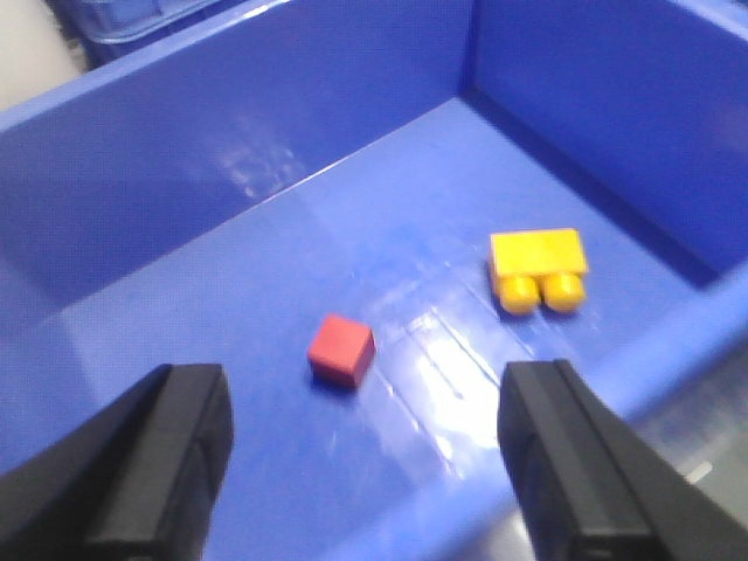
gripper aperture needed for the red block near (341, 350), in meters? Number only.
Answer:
0.04
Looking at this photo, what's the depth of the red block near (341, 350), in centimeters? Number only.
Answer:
38
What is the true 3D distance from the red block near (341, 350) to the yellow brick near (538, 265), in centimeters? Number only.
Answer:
15
